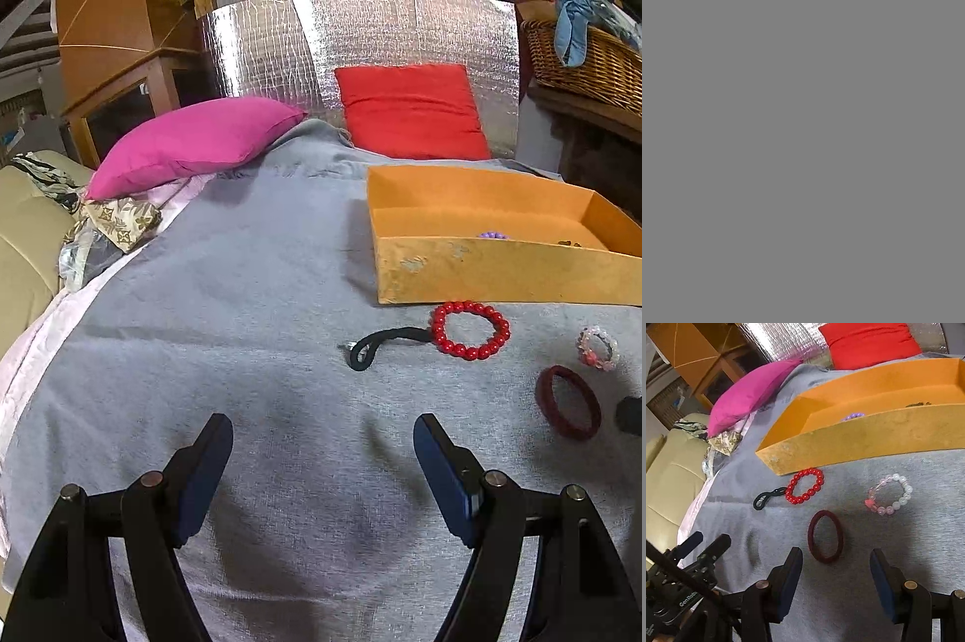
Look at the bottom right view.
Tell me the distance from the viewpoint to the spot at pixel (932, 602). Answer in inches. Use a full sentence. From the lens, the spot at pixel (932, 602) is about 2 inches away.
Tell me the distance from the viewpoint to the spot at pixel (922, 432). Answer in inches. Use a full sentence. From the lens, the spot at pixel (922, 432) is about 6 inches away.
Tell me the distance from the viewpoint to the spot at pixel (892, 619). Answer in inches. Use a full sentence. From the lens, the spot at pixel (892, 619) is about 2 inches away.
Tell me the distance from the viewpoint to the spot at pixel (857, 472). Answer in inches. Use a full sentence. From the lens, the spot at pixel (857, 472) is about 8 inches away.
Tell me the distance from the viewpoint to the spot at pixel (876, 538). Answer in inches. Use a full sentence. From the lens, the spot at pixel (876, 538) is about 5 inches away.
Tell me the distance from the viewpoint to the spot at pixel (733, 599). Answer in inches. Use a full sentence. From the lens, the spot at pixel (733, 599) is about 3 inches away.
